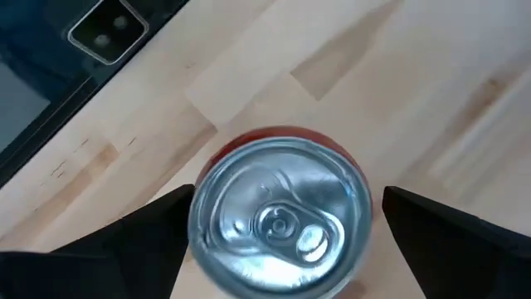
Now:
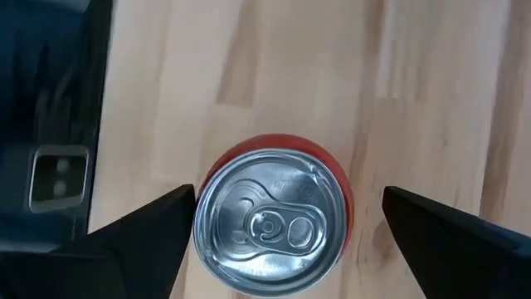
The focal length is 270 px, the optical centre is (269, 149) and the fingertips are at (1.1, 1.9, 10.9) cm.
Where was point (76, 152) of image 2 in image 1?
[140, 20]
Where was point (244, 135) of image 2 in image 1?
[293, 120]
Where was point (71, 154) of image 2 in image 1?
[136, 17]
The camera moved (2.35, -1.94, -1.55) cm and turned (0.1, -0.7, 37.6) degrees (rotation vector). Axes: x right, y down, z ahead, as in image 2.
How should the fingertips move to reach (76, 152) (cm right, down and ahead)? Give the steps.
Same point in image 1: (140, 20)
Lens distortion: small
Corrected for the turn = (140, 20) rotated by (-0.1, 0.7, -37.6) degrees = (93, 125)
Parallax in y = 125 − 152 = -27 px
Pixels from centre = 125 − 149 = -24 px
Depth = (focal length × move down − pixels from centre × move ahead) ÷ parallax = (270 × (-1.94) − (-24) × (-1.55)) ÷ (-27) = (-523.8 − 37.2) ÷ (-27) = -561 ÷ (-27) = 20.8 cm
Right of the camera ≈ -15.1 cm
Down from the camera ≈ 0.2 cm
From the fingertips = (right, down, depth) − fingertips = (-15.1, 0.2, 20.8) − (1.1, 1.9, 10.9) = (-16.2, -1.7, 9.9) cm
Would closing now pinch that exact spot? no
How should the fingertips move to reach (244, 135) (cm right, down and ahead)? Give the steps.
Same point in image 1: (293, 120)
Lens distortion: small
Corrected for the turn = (293, 120) rotated by (-0.1, 0.7, -37.6) degrees = (274, 111)
Parallax in x = 274 − 244 = 30 px
Pixels from centre = 274 − 269 = 5 px
Depth = (focal length × move right − pixels from centre × move ahead) ÷ parallax = (270 × 2.35 − 5 × (-1.55)) ÷ 30 = (634.5 − (-7.75)) ÷ 30 = 642.25 ÷ 30 = 21.4 cm
Right of the camera = (x − centre x) × depth ÷ focal length = (244 − 269) × 21.4 ÷ 270 = -2.0 cm
Down from the camera = (y − centre y) × depth ÷ focal length = (135 − 149) × 21.4 ÷ 270 = -1.1 cm
From the fingertips = (right, down, depth) − fingertips = (-2.0, -1.1, 21.4) − (1.1, 1.9, 10.9) = (-3.1, -3.0, 10.5) cm
Would closing now pinch that exact spot? no
